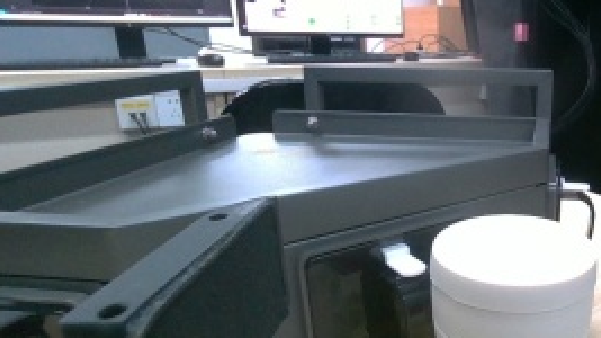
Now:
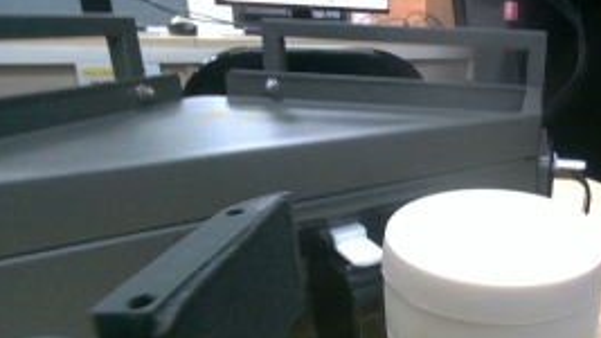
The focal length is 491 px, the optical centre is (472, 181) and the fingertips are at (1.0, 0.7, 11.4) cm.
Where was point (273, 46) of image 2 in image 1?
[313, 88]
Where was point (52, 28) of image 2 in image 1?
[136, 86]
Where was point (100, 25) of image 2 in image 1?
[173, 81]
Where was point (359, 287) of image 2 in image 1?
[406, 293]
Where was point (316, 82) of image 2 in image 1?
[351, 118]
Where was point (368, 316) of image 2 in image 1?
[414, 317]
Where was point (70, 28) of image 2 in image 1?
[149, 85]
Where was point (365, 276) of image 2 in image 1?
[411, 284]
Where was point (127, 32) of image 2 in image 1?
[194, 84]
